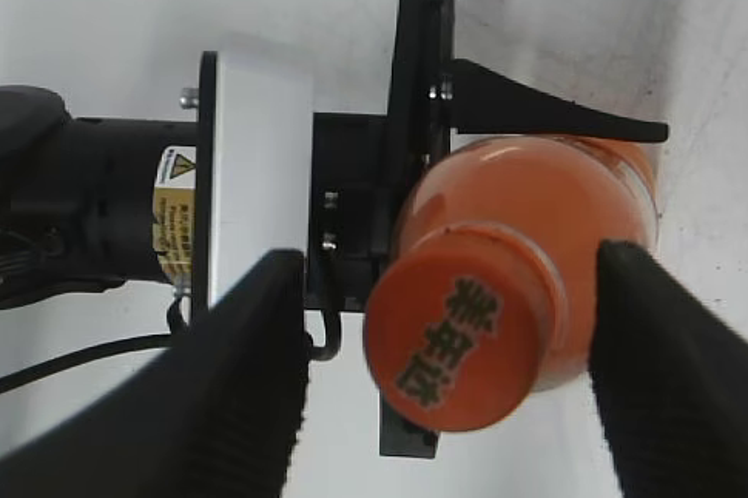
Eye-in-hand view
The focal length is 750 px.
> The label at pixel <175, 173>, left or right of the fingertips, and how much? I need it in centimetres. Reply in plain English.
8.4 centimetres to the left, roughly.
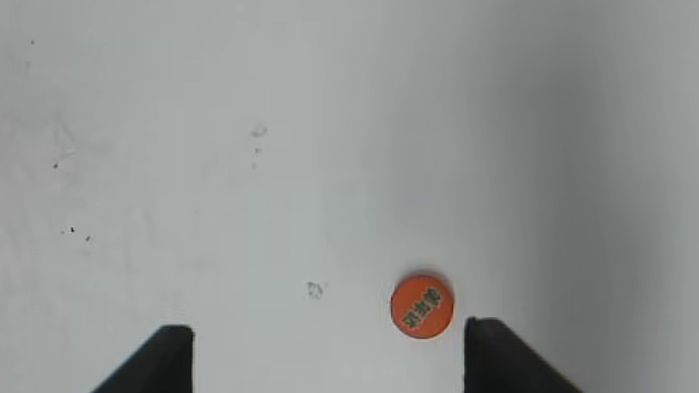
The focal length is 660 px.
> The orange cap at pixel <421, 304>, left or right of the fingertips, and how much? I need it in centimetres. Reply in plain English.
4.5 centimetres to the right, roughly.
